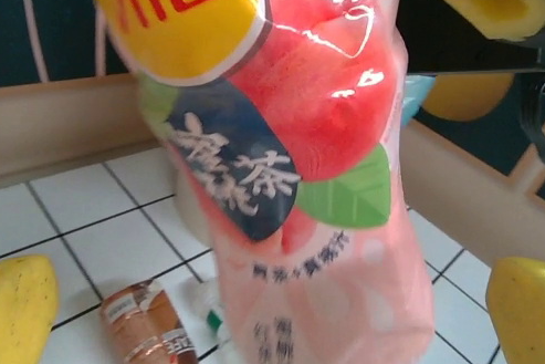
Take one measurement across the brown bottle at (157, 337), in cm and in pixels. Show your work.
Physical span ≈ 6.2 cm
Opposite edges: (116, 358), (183, 324)
Span in pixels = √((183 - 116)² + (358 - 324)²) = 75 px
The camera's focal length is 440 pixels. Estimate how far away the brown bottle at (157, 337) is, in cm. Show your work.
Distance = focal length · physical span / span in pixels = 440 · 6.2 / 75 = 36.4 cm
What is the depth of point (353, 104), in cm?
8.6
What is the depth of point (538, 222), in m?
0.66
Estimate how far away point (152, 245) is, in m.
0.51
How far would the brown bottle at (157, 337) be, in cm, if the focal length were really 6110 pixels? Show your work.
Distance = focal length · physical span / span in pixels = 6110 · 6.2 / 75 = 505.1 cm
